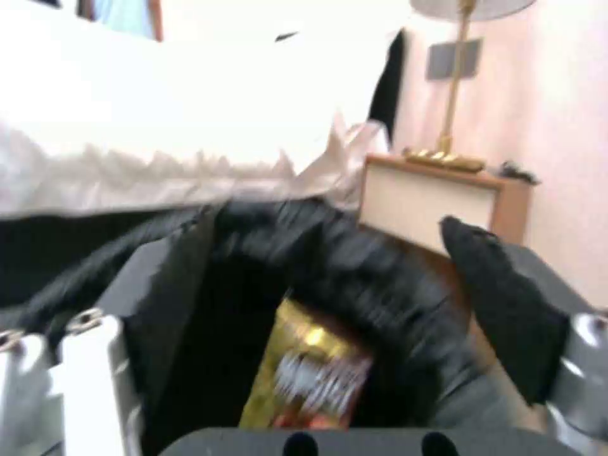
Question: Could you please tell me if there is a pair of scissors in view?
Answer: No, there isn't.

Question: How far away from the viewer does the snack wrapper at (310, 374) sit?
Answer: 22.1 centimetres.

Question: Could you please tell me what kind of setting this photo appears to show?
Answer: It appears to be an indoor room, with a bed and a lamp on a small cabinet.

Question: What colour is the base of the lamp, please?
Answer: The base of the lamp is gold.

